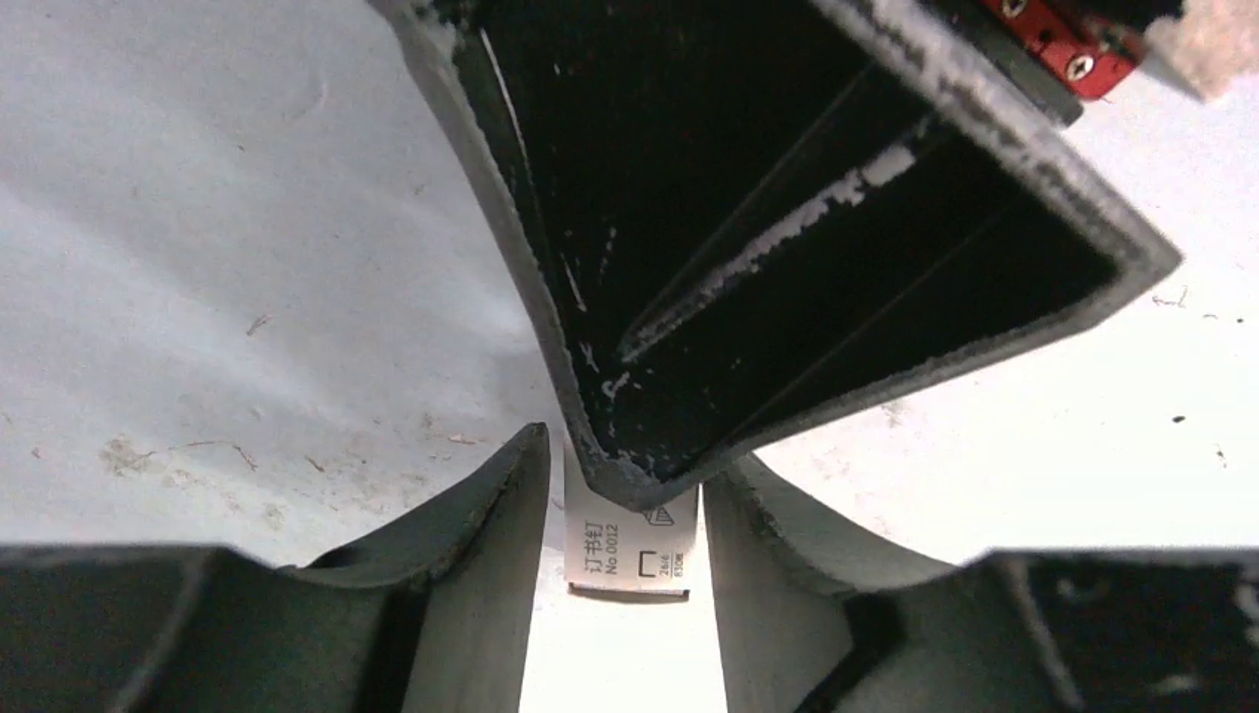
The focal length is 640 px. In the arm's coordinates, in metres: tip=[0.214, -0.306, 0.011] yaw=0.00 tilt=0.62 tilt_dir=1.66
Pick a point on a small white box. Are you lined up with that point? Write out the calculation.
Small white box: pixel (630, 547)
Spot straight below the gripper: (624, 427)
Error right in the picture ≈ 0.002 m
Error up in the picture ≈ -0.024 m
Picture right, in the arm's axes = (cos(yaw), sin(yaw)) = (cos(0.00), sin(0.00)) = (1.000, 0.000)
Picture up, in the arm's axes = (-sin(yaw), cos(yaw)) = (0.000, 1.000)
Move = error right × picture right + error up × picture up = 0.002 × (1.000, 0.000) + (-0.024) × (0.000, 1.000) = (0.002, -0.024) m
New position = tip + move = (0.214, -0.306) + (0.002, -0.024) = (0.216, -0.330) m
Length of the move = √(0.002² + (-0.024)²) = 0.024 m
Lined up (within 0.02 m)? 0.024 ≥ 0.02, so no
